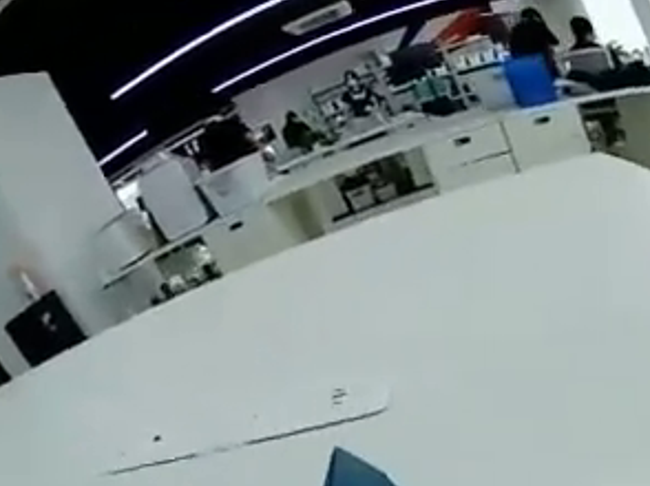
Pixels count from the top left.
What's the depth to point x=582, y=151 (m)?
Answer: 1.94 m.
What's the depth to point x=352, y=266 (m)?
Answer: 0.69 m.
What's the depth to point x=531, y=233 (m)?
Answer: 0.54 m.
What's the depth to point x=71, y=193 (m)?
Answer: 2.83 m.
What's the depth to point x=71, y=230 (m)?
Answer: 2.69 m.
